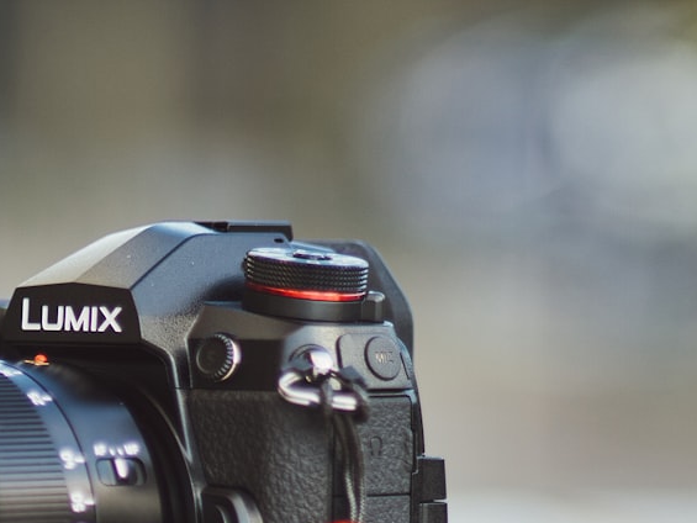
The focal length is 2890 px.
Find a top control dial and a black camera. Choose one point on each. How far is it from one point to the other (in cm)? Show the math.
Top control dial: at (305, 283), depth ≈ 58.5 cm
Black camera: at (16, 508), depth ≈ 55.6 cm
Difference across the image ≈ 7.3 cm
Depth difference = 58.5 - 55.6 = 2.9 cm
Straight-line distance = √(difference across the image² + depth difference²) = √(7.3² + 2.9²) = 7.9 cm
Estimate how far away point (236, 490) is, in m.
0.584
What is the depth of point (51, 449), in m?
0.570
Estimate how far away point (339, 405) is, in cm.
57.8
